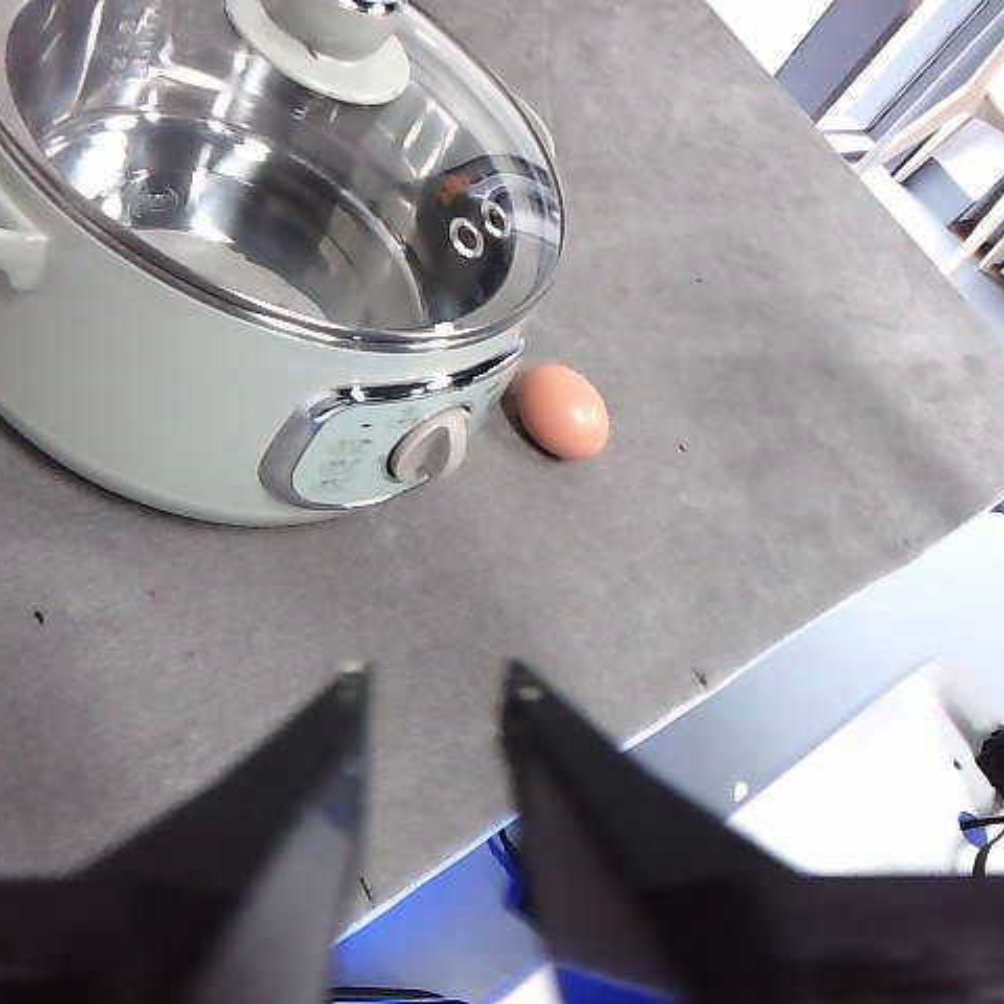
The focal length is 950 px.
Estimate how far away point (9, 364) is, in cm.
34.6
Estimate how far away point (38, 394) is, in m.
0.346
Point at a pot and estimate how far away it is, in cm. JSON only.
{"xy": [243, 241], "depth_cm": 48.9}
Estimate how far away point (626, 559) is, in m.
0.514
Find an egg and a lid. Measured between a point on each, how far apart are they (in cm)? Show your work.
Egg: pixel (563, 413), depth ≈ 52.1 cm
Lid: pixel (346, 183), depth ≈ 47.5 cm
Difference across the image ≈ 15.9 cm
Depth difference = 52.1 - 47.5 = 4.6 cm
Total distance = √(difference across the image² + depth difference²) = √(15.9² + 4.6²) = 16.6 cm
